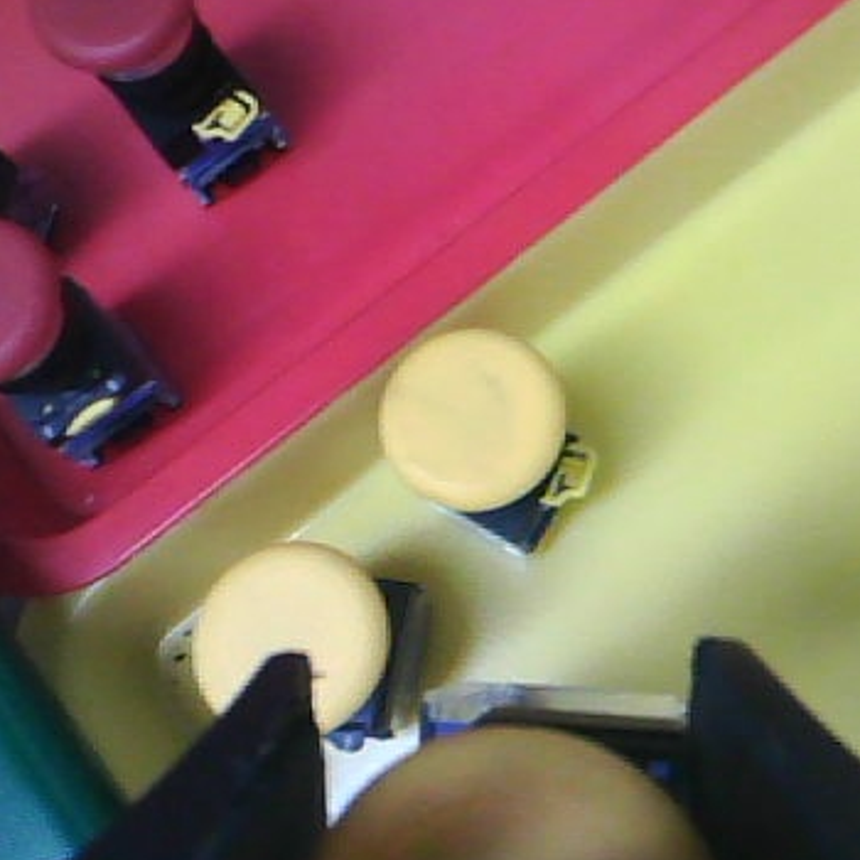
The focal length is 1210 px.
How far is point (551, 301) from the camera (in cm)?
32.7
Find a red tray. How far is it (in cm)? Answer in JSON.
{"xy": [475, 33], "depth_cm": 35.2}
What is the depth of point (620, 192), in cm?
31.2
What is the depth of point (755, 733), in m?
0.095
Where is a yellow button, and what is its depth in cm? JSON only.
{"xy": [470, 404], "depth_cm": 24.9}
